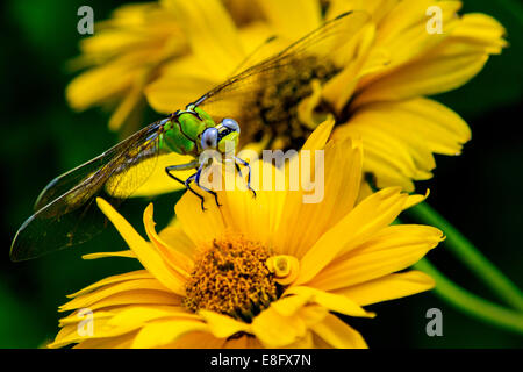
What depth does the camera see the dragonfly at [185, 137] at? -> 15.4 cm
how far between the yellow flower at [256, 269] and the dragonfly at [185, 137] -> 2.7 cm
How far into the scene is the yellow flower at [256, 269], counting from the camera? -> 13.9 cm
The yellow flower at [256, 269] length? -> 5.4 cm
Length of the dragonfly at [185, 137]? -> 6.8 cm
